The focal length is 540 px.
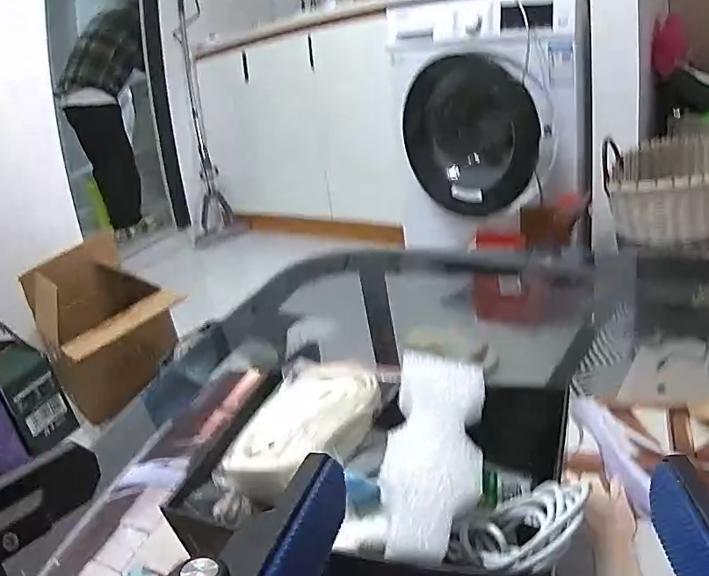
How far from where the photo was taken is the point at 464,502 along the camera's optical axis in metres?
0.189

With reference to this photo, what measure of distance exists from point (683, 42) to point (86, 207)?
3158 mm

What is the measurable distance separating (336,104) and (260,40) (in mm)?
489

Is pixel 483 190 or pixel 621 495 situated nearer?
pixel 621 495

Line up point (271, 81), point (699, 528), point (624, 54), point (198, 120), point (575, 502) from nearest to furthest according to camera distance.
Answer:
point (699, 528) < point (575, 502) < point (624, 54) < point (271, 81) < point (198, 120)

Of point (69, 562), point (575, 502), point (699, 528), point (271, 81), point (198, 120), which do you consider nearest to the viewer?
point (699, 528)

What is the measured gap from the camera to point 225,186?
2479mm

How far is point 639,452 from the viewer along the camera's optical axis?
28.5 centimetres

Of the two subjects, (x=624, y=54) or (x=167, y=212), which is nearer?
(x=624, y=54)

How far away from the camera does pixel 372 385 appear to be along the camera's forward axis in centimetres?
27.6

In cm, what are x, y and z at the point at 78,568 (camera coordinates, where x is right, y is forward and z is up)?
(-19.3, 28.5, -17.0)

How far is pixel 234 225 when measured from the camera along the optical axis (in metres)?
2.511

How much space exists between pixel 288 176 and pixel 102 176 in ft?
3.987

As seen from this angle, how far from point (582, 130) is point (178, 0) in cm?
193.0

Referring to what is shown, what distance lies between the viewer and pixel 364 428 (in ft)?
0.874

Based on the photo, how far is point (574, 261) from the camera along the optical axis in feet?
1.955

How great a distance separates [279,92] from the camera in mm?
2033

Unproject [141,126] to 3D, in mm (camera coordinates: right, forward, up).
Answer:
(-1140, 2555, 820)

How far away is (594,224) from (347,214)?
0.972 m

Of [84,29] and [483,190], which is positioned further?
[84,29]

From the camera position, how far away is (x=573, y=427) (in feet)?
1.052

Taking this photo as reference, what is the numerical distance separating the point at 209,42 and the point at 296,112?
2.154 feet

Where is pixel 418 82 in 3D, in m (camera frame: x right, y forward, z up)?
(0.159, 1.468, 0.588)
